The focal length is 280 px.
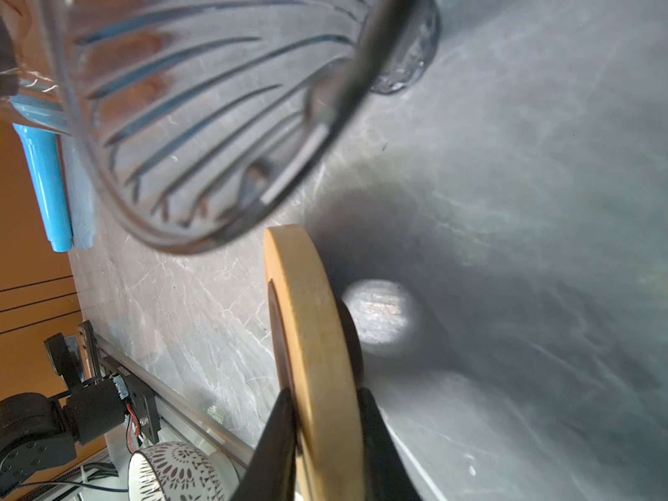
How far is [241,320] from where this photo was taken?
0.196m

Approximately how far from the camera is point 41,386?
57.4cm

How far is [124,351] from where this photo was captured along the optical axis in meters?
0.406

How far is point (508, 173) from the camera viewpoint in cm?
8.6

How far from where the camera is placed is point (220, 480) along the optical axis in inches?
9.03

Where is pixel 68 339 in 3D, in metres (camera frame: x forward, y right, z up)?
(0.505, -0.476, -0.149)

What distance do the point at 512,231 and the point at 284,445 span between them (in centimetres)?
8.5

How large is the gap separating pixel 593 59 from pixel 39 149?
0.610 meters

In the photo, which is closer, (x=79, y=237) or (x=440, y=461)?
(x=440, y=461)

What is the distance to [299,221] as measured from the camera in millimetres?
144

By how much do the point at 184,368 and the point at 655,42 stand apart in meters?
0.339

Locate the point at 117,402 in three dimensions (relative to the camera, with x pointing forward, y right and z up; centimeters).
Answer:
(38.9, -29.6, -19.5)

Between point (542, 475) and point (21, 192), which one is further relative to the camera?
point (21, 192)

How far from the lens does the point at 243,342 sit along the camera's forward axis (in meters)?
0.199

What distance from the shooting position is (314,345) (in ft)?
0.235

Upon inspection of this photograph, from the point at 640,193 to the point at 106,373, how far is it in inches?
25.27

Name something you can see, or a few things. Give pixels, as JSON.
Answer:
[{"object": "wooden ring", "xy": [309, 304]}]

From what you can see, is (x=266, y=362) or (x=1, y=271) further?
(x=1, y=271)
